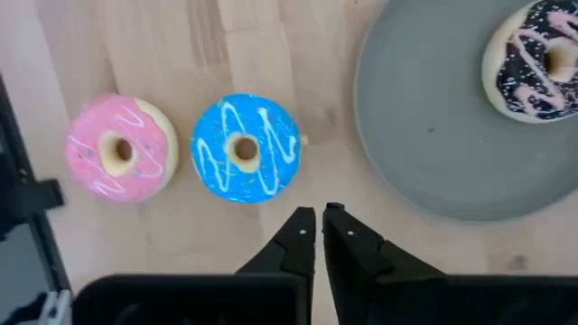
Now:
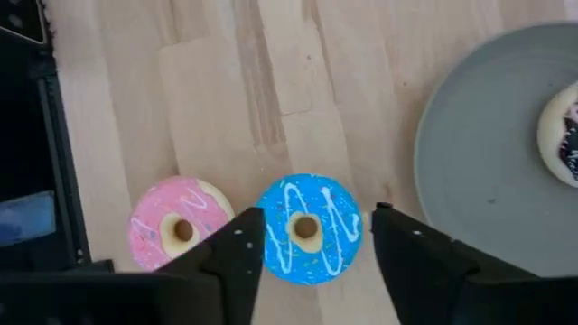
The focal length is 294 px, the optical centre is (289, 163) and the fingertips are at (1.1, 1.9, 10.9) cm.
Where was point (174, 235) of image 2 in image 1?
[115, 154]
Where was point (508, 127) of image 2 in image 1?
[455, 53]
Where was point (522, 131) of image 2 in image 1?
[470, 58]
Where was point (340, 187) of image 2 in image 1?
[280, 109]
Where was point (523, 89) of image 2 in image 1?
[476, 12]
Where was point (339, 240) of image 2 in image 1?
[275, 161]
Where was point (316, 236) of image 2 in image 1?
[255, 158]
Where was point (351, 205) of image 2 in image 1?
[289, 127]
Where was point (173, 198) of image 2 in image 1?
[109, 115]
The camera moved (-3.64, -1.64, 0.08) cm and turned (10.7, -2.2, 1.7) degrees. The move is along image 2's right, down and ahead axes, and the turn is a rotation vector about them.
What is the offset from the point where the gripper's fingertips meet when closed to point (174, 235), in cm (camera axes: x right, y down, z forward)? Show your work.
Match in image 1: (115, 154)
Lens distortion: small
With the camera's turn undone = (115, 154) rotated by (-10.7, 2.2, -1.7) degrees = (128, 214)
Shift in x = 128 - 174 = -46 px
Pixels from centre = 128 - 289 = -161 px
Depth = (focal length * move right - pixels from centre * move ahead) / shift = (294 * (-3.64) - (-161) * 0.08) / (-46) = (-1070.16 - (-12.88)) / (-46) = -1057.28 / (-46) = 23.0 cm
Right of the camera = (x - centre x) * depth / focal length = (174 - 289) * 23.0 / 294 = -9.0 cm
Down from the camera = (y - centre y) * depth / focal length = (235 - 163) * 23.0 / 294 = 5.6 cm
From the fingertips = (right, down, depth) - fingertips = (-9.0, 5.6, 23.0) - (1.1, 1.9, 10.9) = (-10.1, 3.7, 12.1) cm
If I closed now, would that point be between the fingertips? no
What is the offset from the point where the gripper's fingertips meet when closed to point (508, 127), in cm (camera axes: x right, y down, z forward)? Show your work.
Match in image 1: (455, 53)
Lens distortion: small
With the camera's turn undone = (455, 53) rotated by (-10.7, 2.2, -1.7) degrees = (459, 106)
Shift in x = 459 - 508 = -49 px
Pixels from centre = 459 - 289 = 170 px
Depth = (focal length * move right - pixels from centre * move ahead) / shift = (294 * (-3.64) - 170 * 0.08) / (-49) = (-1070.16 - 13.6) / (-49) = -1083.76 / (-49) = 22.1 cm
Right of the camera: about 16.7 cm
Down from the camera: about -2.7 cm
From the fingertips = (right, down, depth) - fingertips = (16.7, -2.7, 22.1) - (1.1, 1.9, 10.9) = (15.6, -4.6, 11.2) cm
If I closed now, would that point be between the fingertips? no
